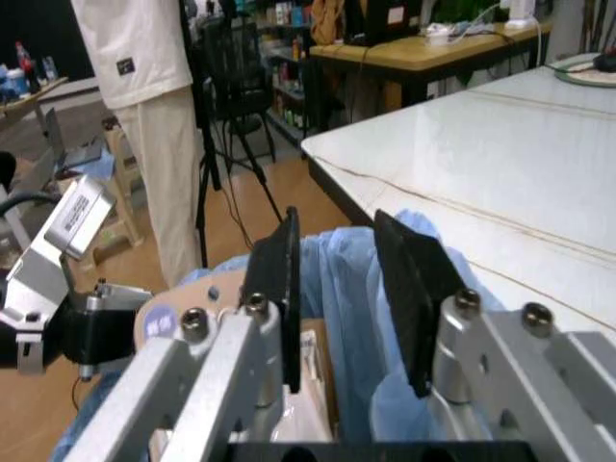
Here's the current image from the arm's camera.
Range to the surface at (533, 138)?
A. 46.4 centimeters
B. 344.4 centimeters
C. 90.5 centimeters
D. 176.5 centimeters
A
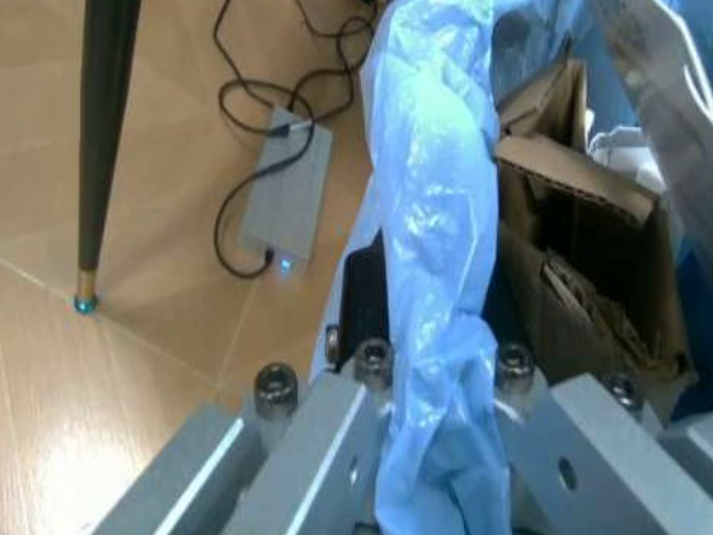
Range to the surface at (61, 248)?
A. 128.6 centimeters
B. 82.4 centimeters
B
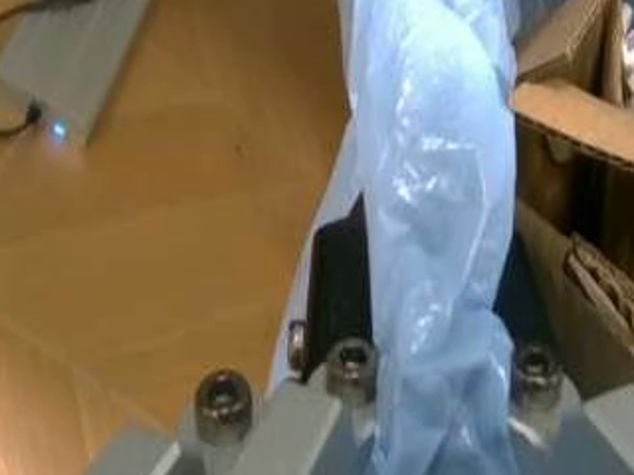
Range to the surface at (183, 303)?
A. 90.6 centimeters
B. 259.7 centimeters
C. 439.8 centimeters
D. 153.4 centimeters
A
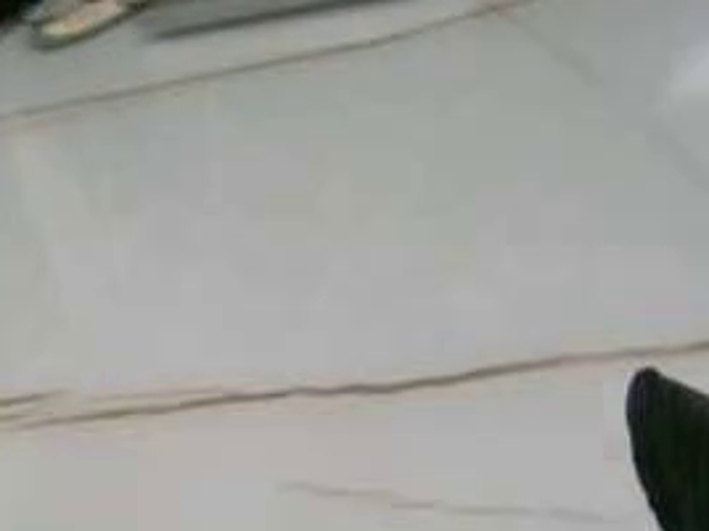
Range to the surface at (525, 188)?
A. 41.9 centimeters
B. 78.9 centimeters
A
